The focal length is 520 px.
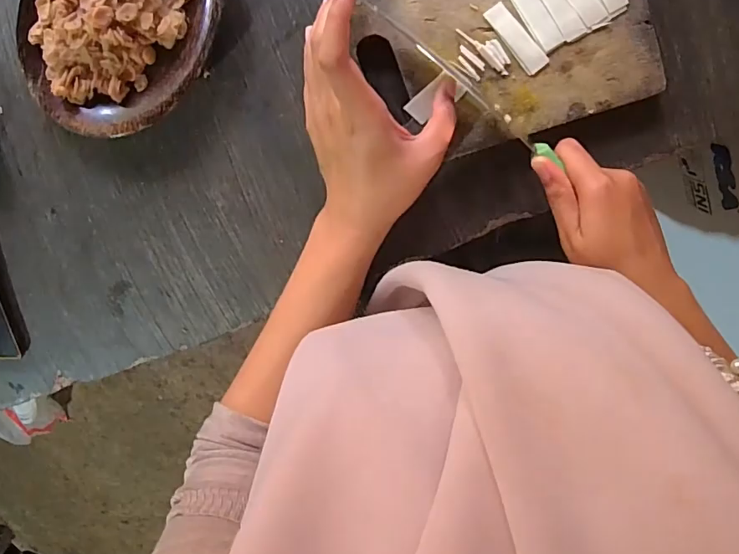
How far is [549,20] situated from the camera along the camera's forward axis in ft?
0.985

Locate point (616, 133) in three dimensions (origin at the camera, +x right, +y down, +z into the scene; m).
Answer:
(0.191, -0.109, 0.355)

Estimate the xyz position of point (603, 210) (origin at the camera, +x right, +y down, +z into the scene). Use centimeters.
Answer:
(14.2, -3.9, 28.8)

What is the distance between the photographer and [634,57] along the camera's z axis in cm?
30.7

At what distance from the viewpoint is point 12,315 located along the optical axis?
16.18 inches

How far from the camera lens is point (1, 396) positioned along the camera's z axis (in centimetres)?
47.2

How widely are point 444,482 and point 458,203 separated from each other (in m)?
0.235

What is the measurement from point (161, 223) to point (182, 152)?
0.059 m

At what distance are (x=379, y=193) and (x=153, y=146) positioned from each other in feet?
0.603

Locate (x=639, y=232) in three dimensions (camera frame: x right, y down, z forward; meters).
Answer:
(0.168, -0.025, 0.289)

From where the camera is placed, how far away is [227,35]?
33.0cm

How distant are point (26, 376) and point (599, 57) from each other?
0.607 metres

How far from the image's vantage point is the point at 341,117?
294 millimetres

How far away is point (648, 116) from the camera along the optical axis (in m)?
0.345

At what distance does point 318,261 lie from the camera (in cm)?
34.3

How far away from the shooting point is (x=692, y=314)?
29.2cm
